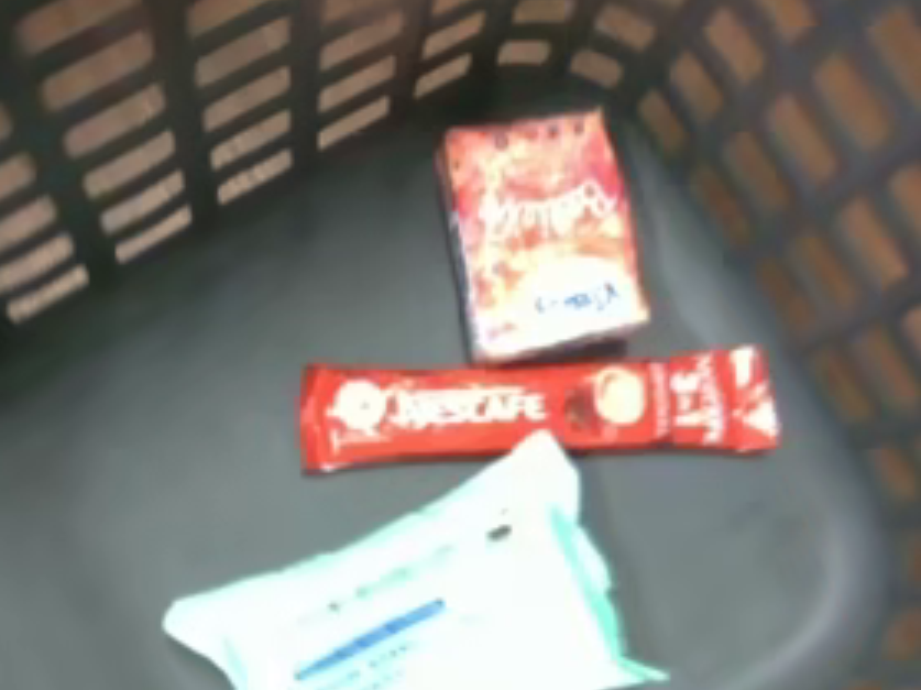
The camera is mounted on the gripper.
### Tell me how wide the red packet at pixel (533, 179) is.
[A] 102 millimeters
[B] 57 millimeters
[B] 57 millimeters

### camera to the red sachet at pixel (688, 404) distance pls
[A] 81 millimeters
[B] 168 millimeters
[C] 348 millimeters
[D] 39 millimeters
[C] 348 millimeters

